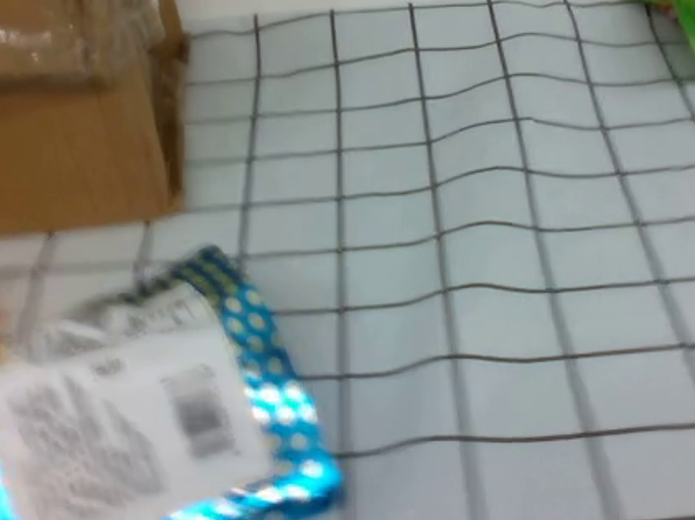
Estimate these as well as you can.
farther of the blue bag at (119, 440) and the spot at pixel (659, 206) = The spot at pixel (659, 206).
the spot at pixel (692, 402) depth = 393 millimeters.
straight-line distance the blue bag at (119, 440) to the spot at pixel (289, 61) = 300 millimeters.
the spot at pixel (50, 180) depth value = 471 millimeters.
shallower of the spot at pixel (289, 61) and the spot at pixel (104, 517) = The spot at pixel (104, 517).
